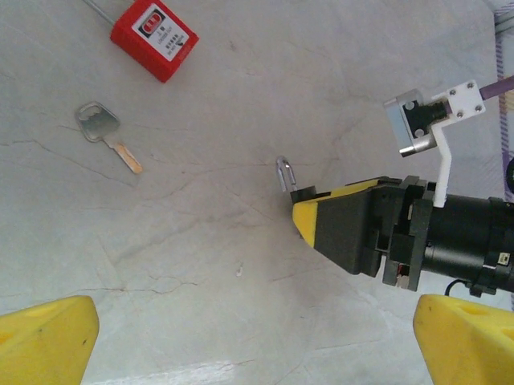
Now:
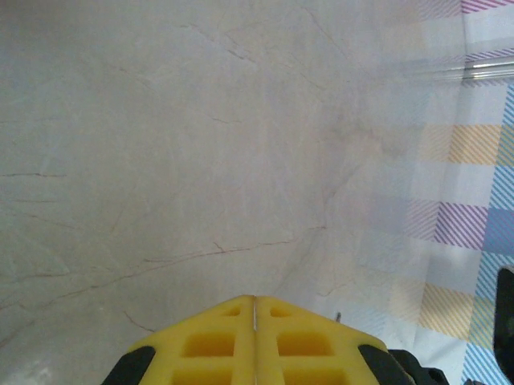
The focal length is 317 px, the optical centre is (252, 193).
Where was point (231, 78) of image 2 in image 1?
[250, 85]
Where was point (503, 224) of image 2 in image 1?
out of view
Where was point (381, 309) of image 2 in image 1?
hidden
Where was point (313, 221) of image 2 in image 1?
[325, 154]
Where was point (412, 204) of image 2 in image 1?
hidden
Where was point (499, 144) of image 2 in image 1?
out of view
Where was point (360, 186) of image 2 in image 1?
[366, 134]
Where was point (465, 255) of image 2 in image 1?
out of view
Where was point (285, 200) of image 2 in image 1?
[299, 141]
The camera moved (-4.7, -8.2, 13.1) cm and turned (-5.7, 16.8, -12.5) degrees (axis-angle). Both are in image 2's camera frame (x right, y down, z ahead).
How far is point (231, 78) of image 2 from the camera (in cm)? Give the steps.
Match in image 1: (250, 85)
Lens distortion: small
Without the rotation = (250, 85) rotated by (5.7, -16.8, 12.5) degrees = (182, 36)
Disparity in x = 182 - 231 = -49 px
Pixels from centre = 182 - 252 = -70 px
Depth = (focal length * move right - pixels from centre * move ahead) / disparity = (317 * (-4.7) - (-70) * 13.1) / (-49) = (-1489.9 - (-917)) / (-49) = -572.9 / (-49) = 11.7 cm
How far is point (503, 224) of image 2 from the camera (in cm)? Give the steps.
Match in image 1: out of view, so can't triangulate
Depth by eye: about 60.0 cm
